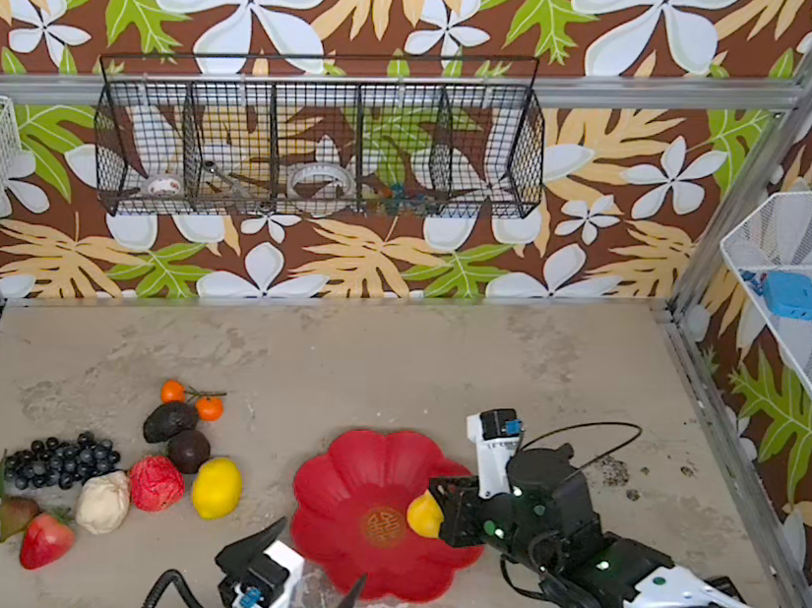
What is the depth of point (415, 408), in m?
1.08
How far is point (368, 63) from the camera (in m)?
0.93
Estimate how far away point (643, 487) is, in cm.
101.1
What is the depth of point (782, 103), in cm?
96.2
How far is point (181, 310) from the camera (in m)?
1.25
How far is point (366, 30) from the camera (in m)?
0.90
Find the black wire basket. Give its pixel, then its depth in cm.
(465, 132), 98.1 cm
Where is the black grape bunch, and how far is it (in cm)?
(48, 462), 97.4 cm
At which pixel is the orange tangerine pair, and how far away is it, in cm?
(210, 405), 105.8 cm
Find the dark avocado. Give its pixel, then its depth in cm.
(161, 421), 101.2 cm
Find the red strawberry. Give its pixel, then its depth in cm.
(47, 538), 91.3 cm
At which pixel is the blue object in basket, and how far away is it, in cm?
(787, 294), 87.4 cm
